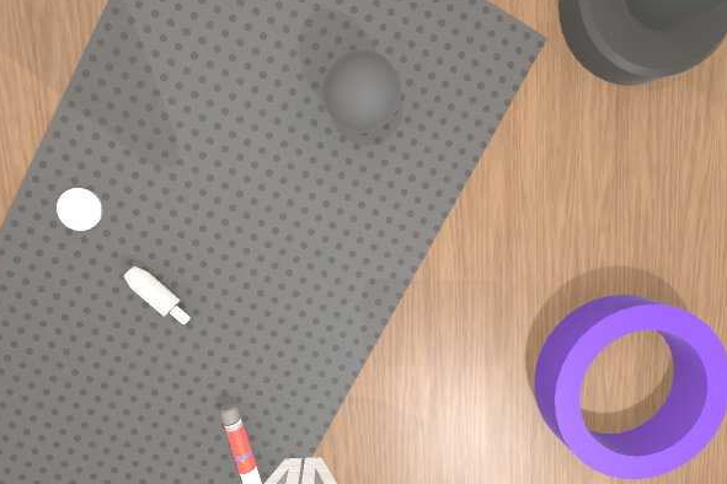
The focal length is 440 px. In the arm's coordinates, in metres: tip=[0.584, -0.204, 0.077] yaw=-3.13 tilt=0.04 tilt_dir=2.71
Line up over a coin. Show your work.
Coin: pixel (79, 209)
Where the gripper would land: (311, 339)
Offset right in the picture ≈ -0.124 m
Offset up in the picture ≈ 0.077 m
Picture right, in the arm's axes = (cos(yaw), sin(yaw)) = (cos(-3.13), sin(-3.13)) = (-1.000, -0.012)
Picture up, in the arm's axes = (-sin(yaw), cos(yaw)) = (0.012, -1.000)
Move = offset right × picture right + offset up × picture up = -0.124 × (-1.000, -0.012) + 0.077 × (0.012, -1.000) = (0.125, -0.076) m
Target = tip + move = (0.584, -0.204) + (0.125, -0.076) = (0.709, -0.280) m
Distance to move = √(0.125² + (-0.076)²) = 0.146 m
Already lined up (within 0.02 m)? 0.146 ≥ 0.02, so no
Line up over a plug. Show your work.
Plug: pixel (155, 294)
Where the gripper would land: (311, 339)
Offset right in the picture ≈ -0.083 m
Offset up in the picture ≈ 0.032 m
Picture right, in the arm's axes = (cos(yaw), sin(yaw)) = (cos(-3.13), sin(-3.13)) = (-1.000, -0.012)
Picture up, in the arm's axes = (-sin(yaw), cos(yaw)) = (0.012, -1.000)
Move = offset right × picture right + offset up × picture up = -0.083 × (-1.000, -0.012) + 0.032 × (0.012, -1.000) = (0.083, -0.031) m
Target = tip + move = (0.584, -0.204) + (0.083, -0.031) = (0.667, -0.235) m
Distance to move = √(0.083² + (-0.031)²) = 0.089 m
Already lined up (within 0.02 m)? 0.089 ≥ 0.02, so no
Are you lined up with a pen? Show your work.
Pen: pixel (241, 448)
Where the gripper would land: (311, 339)
Offset right in the picture ≈ -0.041 m
Offset up in the picture ≈ -0.061 m
Picture right, in the arm's axes = (cos(yaw), sin(yaw)) = (cos(-3.13), sin(-3.13)) = (-1.000, -0.012)
Picture up, in the arm's axes = (-sin(yaw), cos(yaw)) = (0.012, -1.000)
Move = offset right × picture right + offset up × picture up = -0.041 × (-1.000, -0.012) + (-0.061) × (0.012, -1.000) = (0.040, 0.061) m
Target = tip + move = (0.584, -0.204) + (0.040, 0.061) = (0.624, -0.143) m
Distance to move = √(0.040² + 0.061²) = 0.073 m
Lined up (within 0.02 m)? 0.073 ≥ 0.02, so no
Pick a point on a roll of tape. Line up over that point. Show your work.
Roll of tape: pixel (680, 408)
Where the gripper would land: (311, 339)
Offset right in the picture ≈ 0.223 m
Offset up in the picture ≈ -0.047 m
Picture right, in the arm's axes = (cos(yaw), sin(yaw)) = (cos(-3.13), sin(-3.13)) = (-1.000, -0.012)
Picture up, in the arm's axes = (-sin(yaw), cos(yaw)) = (0.012, -1.000)
Move = offset right × picture right + offset up × picture up = 0.223 × (-1.000, -0.012) + (-0.047) × (0.012, -1.000) = (-0.224, 0.044) m
Target = tip + move = (0.584, -0.204) + (-0.224, 0.044) = (0.360, -0.160) m
Distance to move = √((-0.224)² + 0.044²) = 0.228 m
Already lined up (within 0.02 m)? 0.228 ≥ 0.02, so no
